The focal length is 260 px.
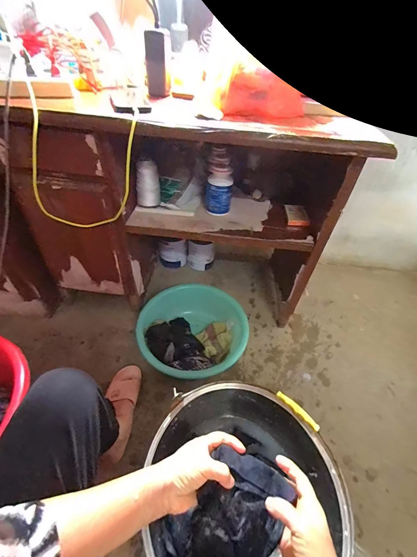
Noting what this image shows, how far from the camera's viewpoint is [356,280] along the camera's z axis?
1.144 meters

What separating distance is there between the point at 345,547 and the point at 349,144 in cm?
66.0

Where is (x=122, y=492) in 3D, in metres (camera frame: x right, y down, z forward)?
(-0.104, 0.259, 0.313)

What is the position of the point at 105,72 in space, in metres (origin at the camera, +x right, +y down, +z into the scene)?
(-0.281, -0.561, 0.706)

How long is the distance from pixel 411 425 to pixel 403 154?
84.4 centimetres

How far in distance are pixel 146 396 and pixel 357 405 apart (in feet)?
2.096

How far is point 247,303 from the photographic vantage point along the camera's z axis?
1.051 meters

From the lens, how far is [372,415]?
757 mm

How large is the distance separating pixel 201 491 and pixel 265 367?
55.0cm

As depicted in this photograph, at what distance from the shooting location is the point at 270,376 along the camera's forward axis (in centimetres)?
85.6

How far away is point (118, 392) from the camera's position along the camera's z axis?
2.428ft

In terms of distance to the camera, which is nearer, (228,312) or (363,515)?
(363,515)

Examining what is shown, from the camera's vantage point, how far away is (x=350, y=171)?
555 mm

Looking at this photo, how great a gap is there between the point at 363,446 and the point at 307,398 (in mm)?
175

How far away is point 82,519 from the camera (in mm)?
282

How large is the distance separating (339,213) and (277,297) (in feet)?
1.492

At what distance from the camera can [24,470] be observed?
1.030ft

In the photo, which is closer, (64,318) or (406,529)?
(406,529)

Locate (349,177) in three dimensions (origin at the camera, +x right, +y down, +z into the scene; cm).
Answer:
(30.8, -22.0, 56.4)

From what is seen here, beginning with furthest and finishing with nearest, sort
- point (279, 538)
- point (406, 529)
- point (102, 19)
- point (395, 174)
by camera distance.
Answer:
point (395, 174)
point (102, 19)
point (406, 529)
point (279, 538)

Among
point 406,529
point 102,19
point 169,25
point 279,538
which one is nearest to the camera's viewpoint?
point 279,538

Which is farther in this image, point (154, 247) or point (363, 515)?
point (154, 247)

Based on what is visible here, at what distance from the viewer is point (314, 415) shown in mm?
770
